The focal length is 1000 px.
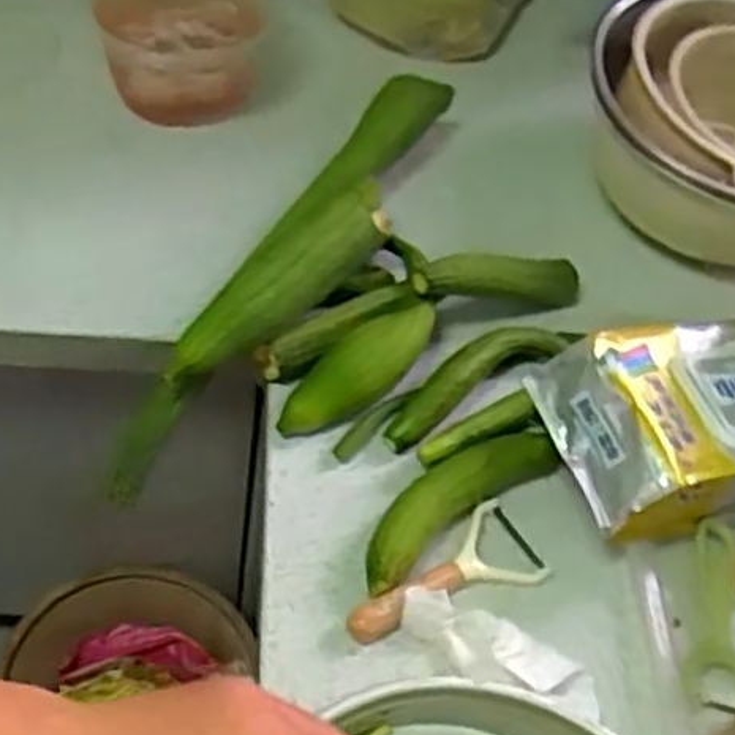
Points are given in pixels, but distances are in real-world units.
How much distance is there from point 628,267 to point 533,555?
328 mm

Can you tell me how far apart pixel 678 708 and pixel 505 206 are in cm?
45.0

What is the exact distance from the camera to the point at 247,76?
856 millimetres

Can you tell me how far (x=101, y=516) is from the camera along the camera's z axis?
1.071 m

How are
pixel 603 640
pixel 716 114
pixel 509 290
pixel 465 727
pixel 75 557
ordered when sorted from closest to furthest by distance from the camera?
pixel 465 727
pixel 603 640
pixel 509 290
pixel 716 114
pixel 75 557

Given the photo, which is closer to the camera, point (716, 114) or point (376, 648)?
point (376, 648)

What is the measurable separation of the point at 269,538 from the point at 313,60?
1.513 ft

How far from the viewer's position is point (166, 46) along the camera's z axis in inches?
32.31

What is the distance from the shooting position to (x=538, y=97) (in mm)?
974

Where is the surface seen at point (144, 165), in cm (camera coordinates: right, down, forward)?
(-20.0, -18.1, 87.8)

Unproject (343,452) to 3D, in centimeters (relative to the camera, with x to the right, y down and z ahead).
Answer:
(-1.8, 6.0, 69.8)

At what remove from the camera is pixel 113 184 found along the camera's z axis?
872 mm

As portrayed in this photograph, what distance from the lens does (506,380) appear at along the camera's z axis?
30.07 inches

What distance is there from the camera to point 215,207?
867mm

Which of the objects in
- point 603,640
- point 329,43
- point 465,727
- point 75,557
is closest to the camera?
point 465,727

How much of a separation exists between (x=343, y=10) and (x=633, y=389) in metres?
0.516

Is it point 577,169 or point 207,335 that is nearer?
point 207,335

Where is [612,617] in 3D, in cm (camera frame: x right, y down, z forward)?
(15.5, 16.1, 66.3)

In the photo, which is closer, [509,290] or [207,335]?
[207,335]

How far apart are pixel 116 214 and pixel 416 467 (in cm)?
37.0

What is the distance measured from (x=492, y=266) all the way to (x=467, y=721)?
1.051 ft

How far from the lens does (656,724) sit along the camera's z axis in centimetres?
63.1

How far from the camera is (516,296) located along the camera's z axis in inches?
30.50
